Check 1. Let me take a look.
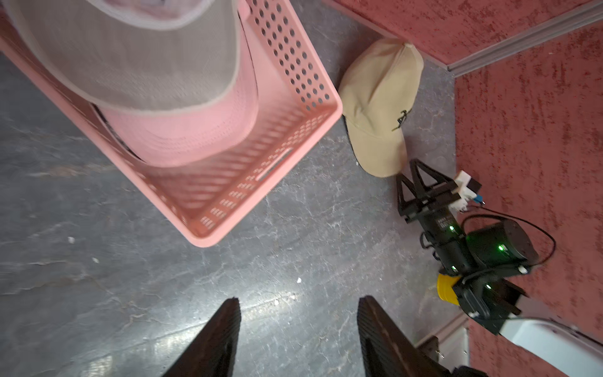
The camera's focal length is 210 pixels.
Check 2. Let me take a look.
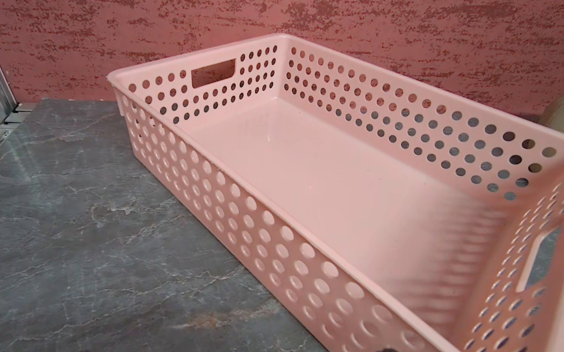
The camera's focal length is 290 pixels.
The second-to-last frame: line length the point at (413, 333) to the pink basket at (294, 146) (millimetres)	559
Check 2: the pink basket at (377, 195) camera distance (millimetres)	309
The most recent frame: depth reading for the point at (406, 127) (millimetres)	350
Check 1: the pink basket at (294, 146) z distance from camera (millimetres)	285
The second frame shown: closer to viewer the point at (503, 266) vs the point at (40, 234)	point at (40, 234)
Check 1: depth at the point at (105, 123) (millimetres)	188
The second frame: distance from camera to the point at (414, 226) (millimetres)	284
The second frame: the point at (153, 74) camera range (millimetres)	278
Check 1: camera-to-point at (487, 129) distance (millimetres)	644
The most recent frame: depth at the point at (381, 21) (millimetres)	433
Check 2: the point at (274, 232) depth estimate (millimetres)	169
